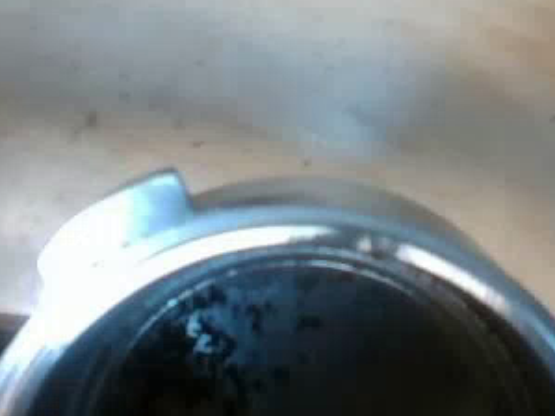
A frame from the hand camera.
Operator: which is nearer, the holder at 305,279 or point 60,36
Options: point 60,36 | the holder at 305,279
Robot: the holder at 305,279
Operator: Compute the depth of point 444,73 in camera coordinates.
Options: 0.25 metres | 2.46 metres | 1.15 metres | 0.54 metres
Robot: 0.25 metres
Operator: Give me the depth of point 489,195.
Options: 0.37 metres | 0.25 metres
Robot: 0.25 metres
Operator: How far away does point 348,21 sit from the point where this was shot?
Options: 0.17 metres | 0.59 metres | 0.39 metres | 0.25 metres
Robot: 0.25 metres
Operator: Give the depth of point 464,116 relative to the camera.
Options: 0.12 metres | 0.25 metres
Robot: 0.25 metres
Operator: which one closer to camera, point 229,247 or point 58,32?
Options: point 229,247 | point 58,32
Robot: point 229,247
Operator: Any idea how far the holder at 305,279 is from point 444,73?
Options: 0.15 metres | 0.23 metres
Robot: 0.15 metres
